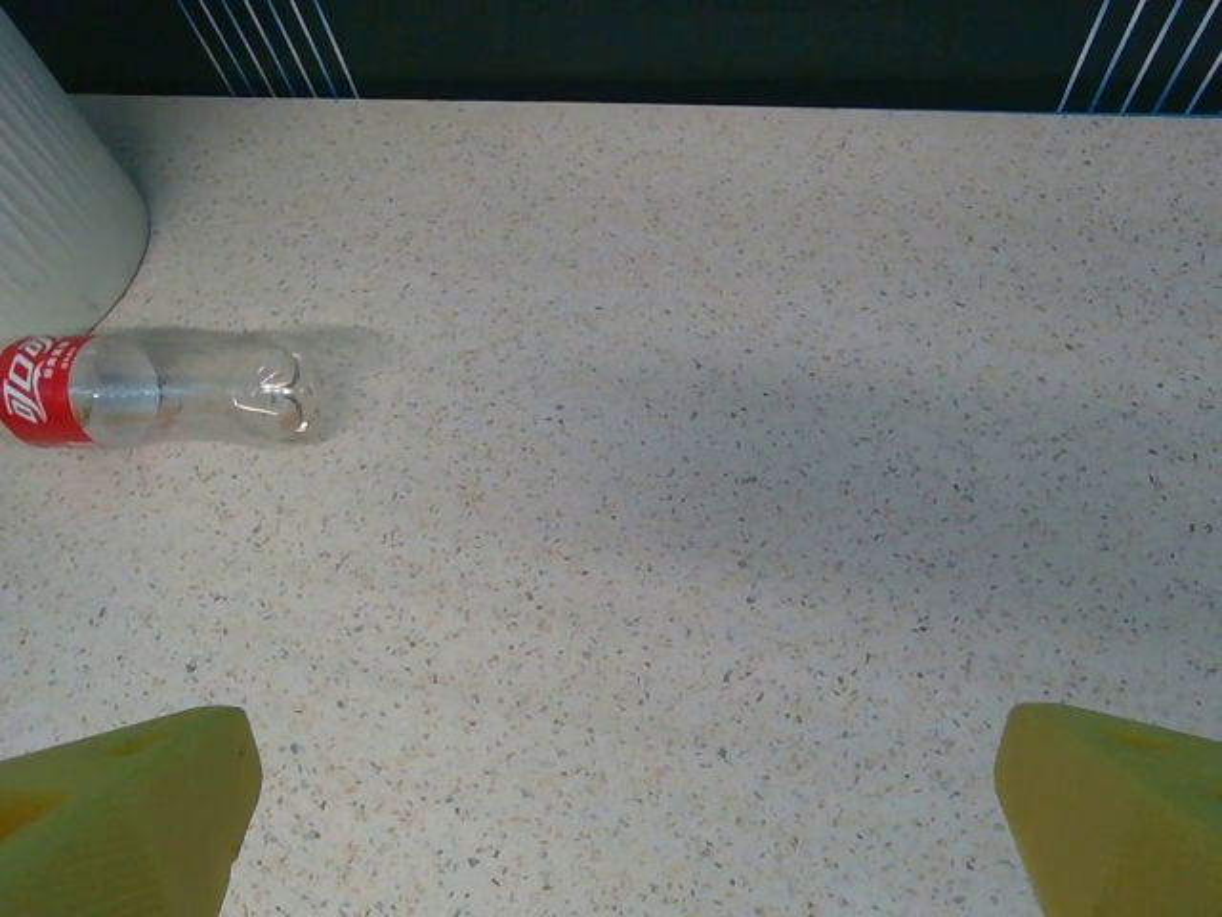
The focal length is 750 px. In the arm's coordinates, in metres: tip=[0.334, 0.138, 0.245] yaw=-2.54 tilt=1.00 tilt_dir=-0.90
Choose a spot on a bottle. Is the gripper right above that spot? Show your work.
Bottle: pixel (121, 390)
Going straight down, the gripper lands at: (691, 857)
Offset right in the image ≈ -0.277 m
Offset up in the image ≈ 0.211 m
Image right, in the arm's axes = (cos(yaw), sin(yaw)) = (cos(-2.54), sin(-2.54)) = (-0.824, -0.566)
Image up, in the arm's axes = (-sin(yaw), cos(yaw)) = (0.566, -0.824)
Move = offset right × image right + offset up × image up = -0.277 × (-0.824, -0.566) + 0.211 × (0.566, -0.824) = (0.348, -0.017) m
Goal = tip + move = (0.334, 0.138) + (0.348, -0.017) = (0.682, 0.121) m
Distance to move = √(0.348² + (-0.017)²) = 0.348 m
Lined up (within 0.02 m)? 0.348 ≥ 0.02, so no
